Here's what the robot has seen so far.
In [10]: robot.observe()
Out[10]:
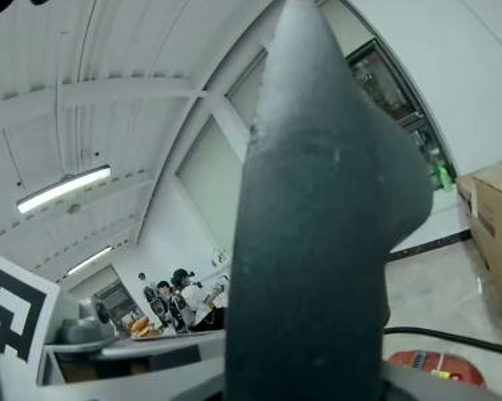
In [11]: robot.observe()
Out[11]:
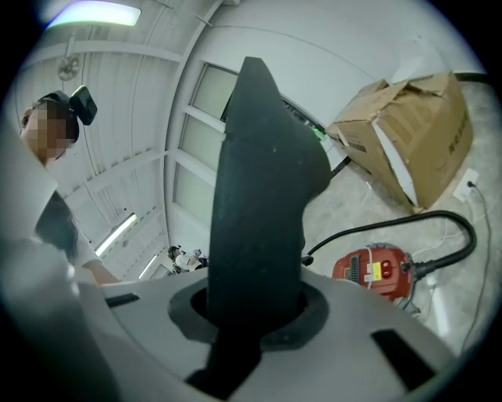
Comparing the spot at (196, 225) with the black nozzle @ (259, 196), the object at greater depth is the spot at (196, 225).
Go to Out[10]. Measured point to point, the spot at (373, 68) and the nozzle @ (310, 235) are 217.1 centimeters apart.
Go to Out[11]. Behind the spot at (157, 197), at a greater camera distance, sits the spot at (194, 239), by 81.4 centimeters.
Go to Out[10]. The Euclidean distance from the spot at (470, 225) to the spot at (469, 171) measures 41.0 centimeters.
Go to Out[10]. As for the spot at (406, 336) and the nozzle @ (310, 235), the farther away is the spot at (406, 336).
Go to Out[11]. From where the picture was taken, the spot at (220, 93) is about 139.2 centimeters away.
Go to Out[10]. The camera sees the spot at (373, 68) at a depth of 150.5 centimeters.
